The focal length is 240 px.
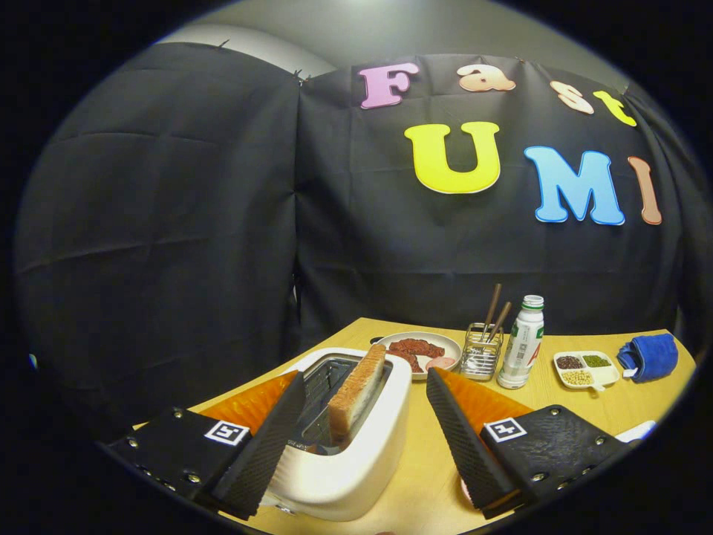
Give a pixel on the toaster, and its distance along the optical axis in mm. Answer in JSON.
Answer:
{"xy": [356, 441], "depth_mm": 118}

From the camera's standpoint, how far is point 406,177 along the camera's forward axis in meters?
0.72

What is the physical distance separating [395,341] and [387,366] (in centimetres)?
34.3

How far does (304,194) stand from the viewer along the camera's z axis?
87.8cm

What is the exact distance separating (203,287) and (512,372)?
0.78 m

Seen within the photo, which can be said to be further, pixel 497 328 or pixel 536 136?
pixel 536 136

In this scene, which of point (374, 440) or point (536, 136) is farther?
point (536, 136)

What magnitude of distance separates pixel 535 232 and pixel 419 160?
44.8 cm

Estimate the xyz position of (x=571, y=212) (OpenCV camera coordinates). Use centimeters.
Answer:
(65.5, -20.8, 50.9)

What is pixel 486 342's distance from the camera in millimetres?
374

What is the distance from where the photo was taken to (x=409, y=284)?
29.22 inches

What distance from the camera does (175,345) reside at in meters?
0.51

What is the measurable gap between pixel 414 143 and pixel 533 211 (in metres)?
0.46

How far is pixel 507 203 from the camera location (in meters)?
0.60

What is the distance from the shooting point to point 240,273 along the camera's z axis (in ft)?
2.32

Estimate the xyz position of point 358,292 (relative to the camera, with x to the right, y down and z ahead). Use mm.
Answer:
(6, 97, 822)

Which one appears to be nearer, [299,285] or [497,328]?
[497,328]

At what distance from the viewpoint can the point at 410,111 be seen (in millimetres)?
694
